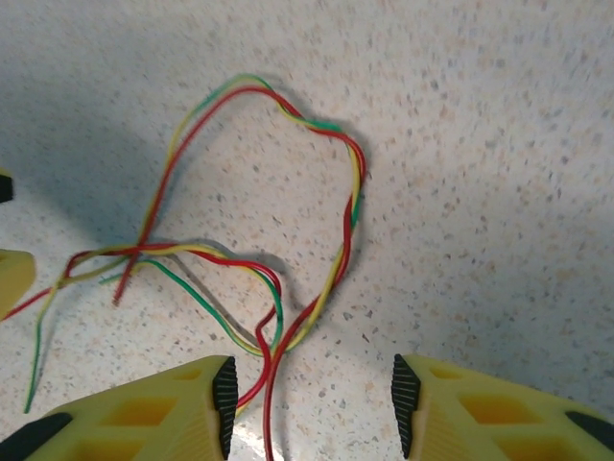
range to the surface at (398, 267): 16.0 centimeters
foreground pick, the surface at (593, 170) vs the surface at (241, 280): The surface at (593, 170)
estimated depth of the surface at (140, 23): 28.0 centimeters
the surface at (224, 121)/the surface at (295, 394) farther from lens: The surface at (224, 121)
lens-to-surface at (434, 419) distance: 6.5 centimeters
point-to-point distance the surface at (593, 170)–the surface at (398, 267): 8.1 centimeters
